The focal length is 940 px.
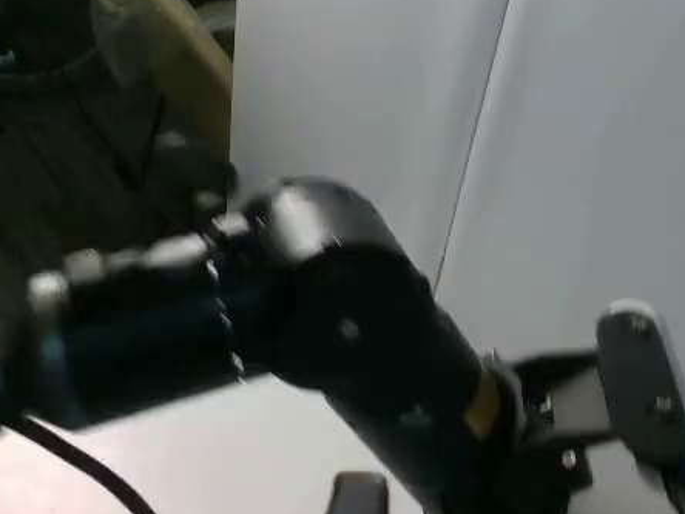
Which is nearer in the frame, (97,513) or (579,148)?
(579,148)

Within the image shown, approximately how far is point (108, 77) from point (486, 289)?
2.31 meters

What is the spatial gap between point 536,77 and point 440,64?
11.0cm

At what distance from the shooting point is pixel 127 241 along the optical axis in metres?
2.30

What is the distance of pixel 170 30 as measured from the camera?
1.95 metres

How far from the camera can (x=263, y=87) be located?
107.8cm

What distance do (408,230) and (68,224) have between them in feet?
5.20

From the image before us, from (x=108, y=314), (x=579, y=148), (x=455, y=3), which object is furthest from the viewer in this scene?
(x=455, y=3)

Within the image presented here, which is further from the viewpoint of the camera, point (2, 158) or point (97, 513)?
point (2, 158)

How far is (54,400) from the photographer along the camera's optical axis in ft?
0.91

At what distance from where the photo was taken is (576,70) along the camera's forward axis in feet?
2.27

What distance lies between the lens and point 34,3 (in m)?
3.13

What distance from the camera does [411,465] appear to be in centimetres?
32.1

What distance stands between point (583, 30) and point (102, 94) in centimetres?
234.9

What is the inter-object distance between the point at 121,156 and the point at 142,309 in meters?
2.38

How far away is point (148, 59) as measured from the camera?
2046 mm

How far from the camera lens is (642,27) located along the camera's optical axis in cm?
63.4

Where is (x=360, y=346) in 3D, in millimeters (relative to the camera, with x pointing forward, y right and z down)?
(289, 5, 28)

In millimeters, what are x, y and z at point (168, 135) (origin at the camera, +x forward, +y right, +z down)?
(2554, -470, -330)

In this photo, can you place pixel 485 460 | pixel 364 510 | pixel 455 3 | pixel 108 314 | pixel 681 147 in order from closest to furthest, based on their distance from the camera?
pixel 364 510 → pixel 108 314 → pixel 485 460 → pixel 681 147 → pixel 455 3

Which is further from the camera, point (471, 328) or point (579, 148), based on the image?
point (471, 328)

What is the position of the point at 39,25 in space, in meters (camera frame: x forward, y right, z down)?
(3.063, -0.975, -0.744)

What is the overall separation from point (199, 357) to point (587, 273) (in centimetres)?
51.8
